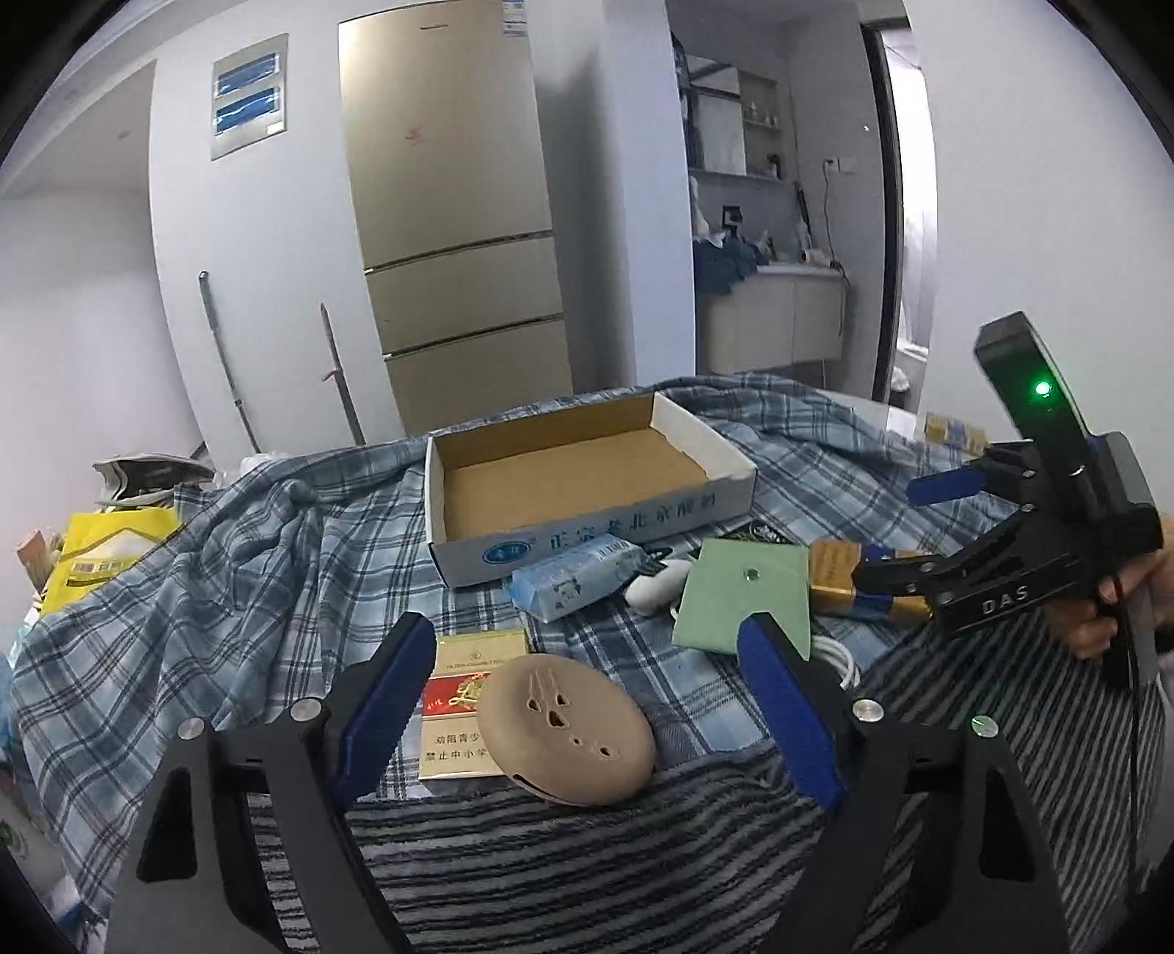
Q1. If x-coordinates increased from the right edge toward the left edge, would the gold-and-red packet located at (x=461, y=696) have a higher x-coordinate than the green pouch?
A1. yes

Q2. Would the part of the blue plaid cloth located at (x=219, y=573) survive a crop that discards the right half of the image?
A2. yes

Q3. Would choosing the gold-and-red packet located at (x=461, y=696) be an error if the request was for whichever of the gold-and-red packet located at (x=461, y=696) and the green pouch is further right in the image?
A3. yes

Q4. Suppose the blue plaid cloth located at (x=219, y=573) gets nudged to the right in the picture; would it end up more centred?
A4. yes

